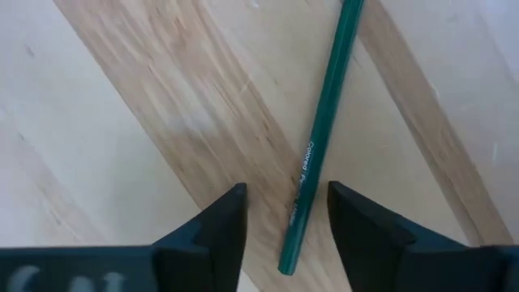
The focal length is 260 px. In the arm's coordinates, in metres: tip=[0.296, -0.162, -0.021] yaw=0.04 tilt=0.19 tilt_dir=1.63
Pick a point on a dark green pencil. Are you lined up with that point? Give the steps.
Dark green pencil: pixel (319, 146)
Going straight down, the gripper lands at: (286, 194)
Offset right in the image: about 0.011 m
Offset up in the image: about 0.023 m
Image right, in the arm's axes = (cos(yaw), sin(yaw)) = (cos(0.04), sin(0.04)) = (0.999, 0.040)
Image up, in the arm's axes = (-sin(yaw), cos(yaw)) = (-0.040, 0.999)
Move = offset right * image right + offset up * image up = 0.011 * (0.999, 0.040) + 0.023 * (-0.040, 0.999) = (0.010, 0.023) m
Target = tip + move = (0.296, -0.162) + (0.010, 0.023) = (0.306, -0.139) m
Length of the move = sqrt(0.010^2 + 0.023^2) = 0.025 m
Lined up (within 0.02 m)? 0.025 >= 0.02, so no
